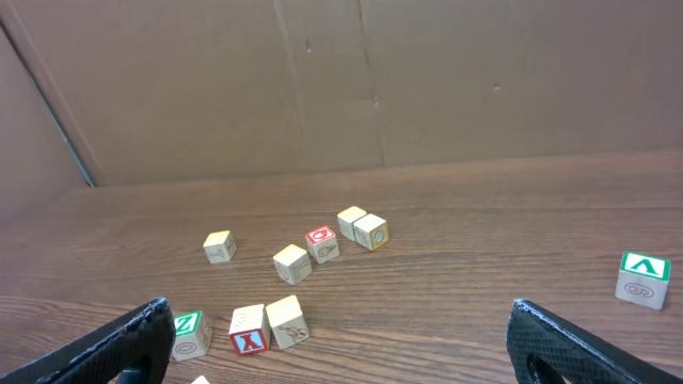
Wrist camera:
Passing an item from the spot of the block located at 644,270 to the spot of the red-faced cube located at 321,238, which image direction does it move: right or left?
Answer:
left
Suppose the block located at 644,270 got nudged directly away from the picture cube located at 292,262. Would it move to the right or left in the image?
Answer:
right
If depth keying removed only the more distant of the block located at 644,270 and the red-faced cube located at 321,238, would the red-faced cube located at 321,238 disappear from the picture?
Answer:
yes
